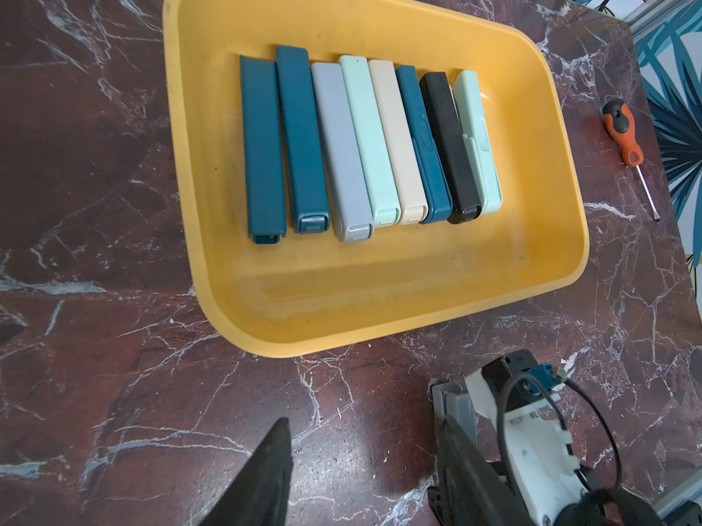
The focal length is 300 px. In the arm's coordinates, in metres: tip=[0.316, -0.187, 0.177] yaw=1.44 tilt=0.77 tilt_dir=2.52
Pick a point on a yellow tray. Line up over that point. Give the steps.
Yellow tray: at (305, 294)
Spot straight below the gripper: (283, 365)
Error right in the image ~ 0.015 m
Error up in the image ~ 0.053 m
Image right, in the arm's axes = (cos(yaw), sin(yaw)) = (cos(1.44), sin(1.44)) = (0.130, 0.991)
Image up, in the arm's axes = (-sin(yaw), cos(yaw)) = (-0.991, 0.130)
Move = error right * image right + error up * image up = 0.015 * (0.130, 0.991) + 0.053 * (-0.991, 0.130) = (-0.051, 0.022) m
Target = tip + move = (0.316, -0.187) + (-0.051, 0.022) = (0.265, -0.165) m
Distance to move = sqrt((-0.051)**2 + 0.022**2) = 0.056 m
Lined up already (within 0.02 m)? 0.056 >= 0.02, so no
